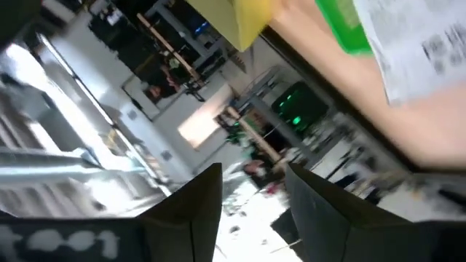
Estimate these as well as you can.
Query: Which way must you shift to be aligned with the white printed packet seen at (419, 40): left or right? Answer in JSON.
Result: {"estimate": "right"}
Query: How far ahead of your fingertips is the white printed packet seen at (419, 40), counting only the way the gripper faces in metres? Answer in JSON.
Result: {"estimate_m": 0.042}
Query: For pointing straight at the white printed packet seen at (419, 40), is the needed shift up or down in the camera frame? Answer in JSON.
Result: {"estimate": "up"}
